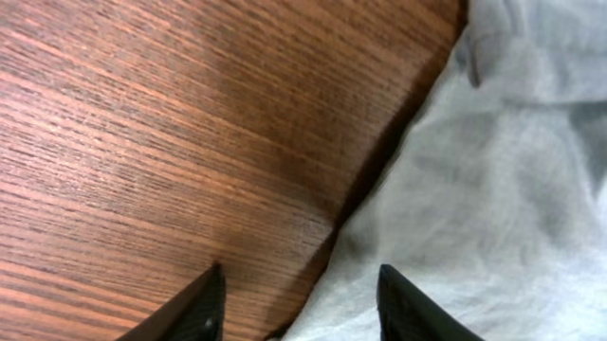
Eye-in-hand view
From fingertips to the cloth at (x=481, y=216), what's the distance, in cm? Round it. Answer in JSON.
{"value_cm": 6}
